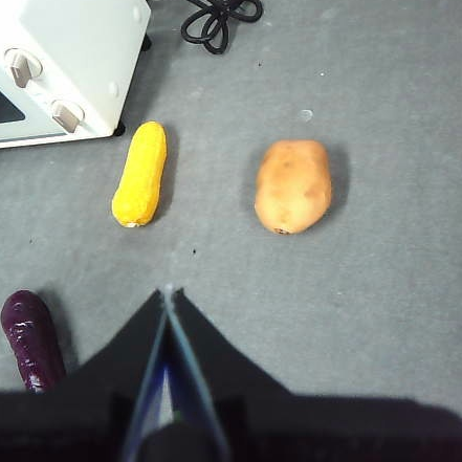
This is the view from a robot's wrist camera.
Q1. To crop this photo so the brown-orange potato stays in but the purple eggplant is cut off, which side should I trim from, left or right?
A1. left

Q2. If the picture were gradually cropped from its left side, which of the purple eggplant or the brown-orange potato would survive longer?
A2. the brown-orange potato

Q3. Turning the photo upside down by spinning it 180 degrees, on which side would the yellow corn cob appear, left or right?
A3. right

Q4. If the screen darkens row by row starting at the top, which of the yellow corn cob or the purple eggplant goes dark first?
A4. the yellow corn cob

